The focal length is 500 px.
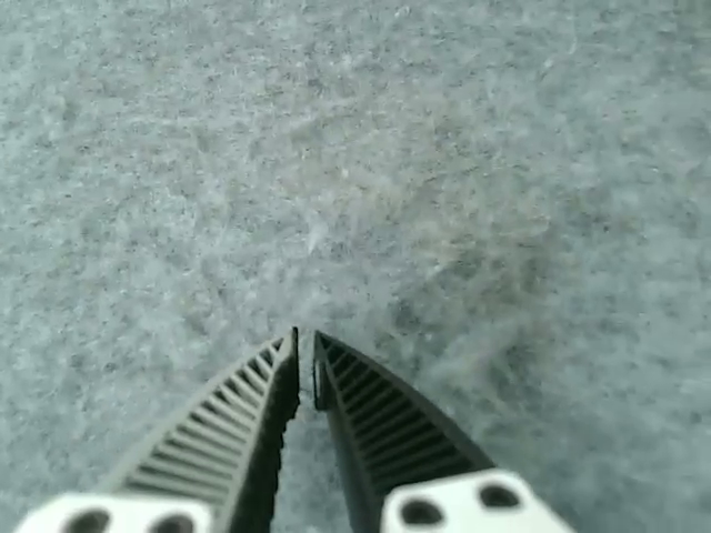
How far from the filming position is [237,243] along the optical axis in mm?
161

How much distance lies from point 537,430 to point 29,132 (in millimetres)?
194

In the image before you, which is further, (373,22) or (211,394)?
(373,22)

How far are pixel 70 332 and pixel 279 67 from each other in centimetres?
11.3

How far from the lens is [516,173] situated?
0.537 ft

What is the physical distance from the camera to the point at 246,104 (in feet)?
0.580

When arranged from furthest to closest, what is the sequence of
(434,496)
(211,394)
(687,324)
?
(687,324) → (211,394) → (434,496)

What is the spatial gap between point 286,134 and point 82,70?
0.083 metres

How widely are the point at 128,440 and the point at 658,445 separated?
14.7 cm

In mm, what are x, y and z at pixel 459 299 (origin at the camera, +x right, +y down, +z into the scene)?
(32, 9, 151)

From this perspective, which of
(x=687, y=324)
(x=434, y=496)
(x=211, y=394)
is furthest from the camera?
(x=687, y=324)

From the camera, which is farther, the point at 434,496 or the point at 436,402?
the point at 436,402

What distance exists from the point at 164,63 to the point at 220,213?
6.6 cm

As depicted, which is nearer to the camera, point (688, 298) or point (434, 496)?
point (434, 496)

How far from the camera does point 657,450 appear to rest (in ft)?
0.445

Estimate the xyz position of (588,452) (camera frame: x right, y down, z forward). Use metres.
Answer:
(0.064, 0.050, 0.137)

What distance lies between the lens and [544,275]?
15.2cm

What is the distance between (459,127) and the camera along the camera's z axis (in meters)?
0.170

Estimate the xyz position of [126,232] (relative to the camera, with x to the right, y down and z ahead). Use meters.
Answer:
(-0.074, -0.012, 0.164)

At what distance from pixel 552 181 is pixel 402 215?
50mm

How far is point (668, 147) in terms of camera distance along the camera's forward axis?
16.4cm

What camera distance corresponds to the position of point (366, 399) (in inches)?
4.19

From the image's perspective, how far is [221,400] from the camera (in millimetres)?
105
